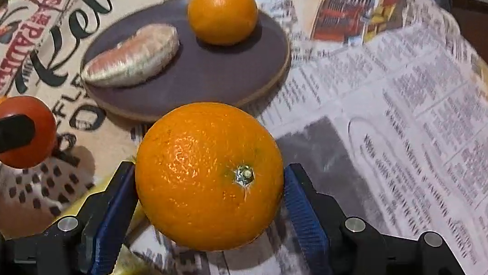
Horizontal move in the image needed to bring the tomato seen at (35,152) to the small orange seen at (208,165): right.
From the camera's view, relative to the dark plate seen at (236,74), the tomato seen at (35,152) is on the left.
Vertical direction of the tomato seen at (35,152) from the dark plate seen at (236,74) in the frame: down
